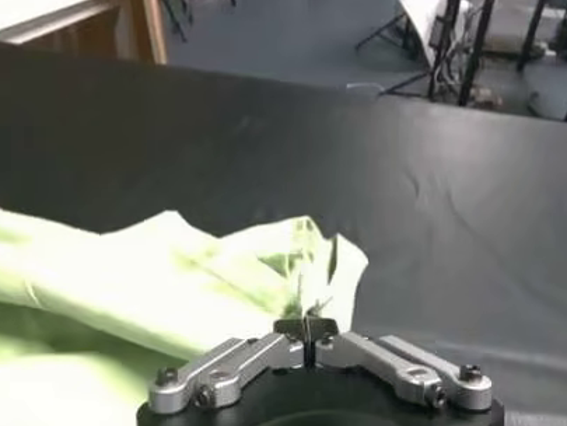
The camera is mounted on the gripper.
The z-distance from the camera to the spot at pixel (51, 422) is 0.2 metres.
The spot at pixel (518, 70) appears at a camera distance of 3.0 metres.
The distance from the camera to the spot at pixel (559, 56) is 3.2 metres.
The spot at pixel (487, 45) lies at roughly 3.2 metres from the camera.
